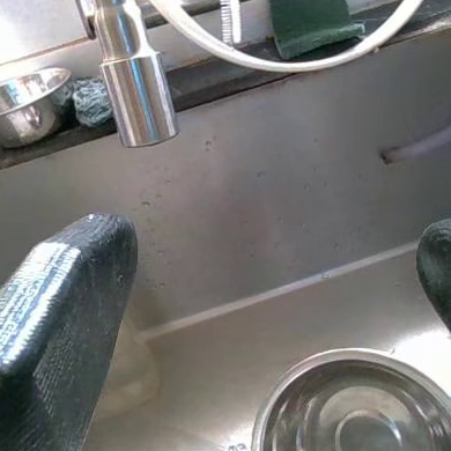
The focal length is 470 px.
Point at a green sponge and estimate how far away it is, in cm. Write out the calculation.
Position in the image: (313, 19)
Edge pixels: (274, 29), (347, 5)
Size in pixels = √((347 − 274)² + (29 − 5)²) = 77 px
Actual size ≈ 6.2 cm
Depth = focal length × actual size / size in pixels = 470 × 6.2 / 77 = 37.8 cm
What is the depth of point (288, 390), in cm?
33.6
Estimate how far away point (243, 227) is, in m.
0.404
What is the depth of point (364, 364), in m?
0.331
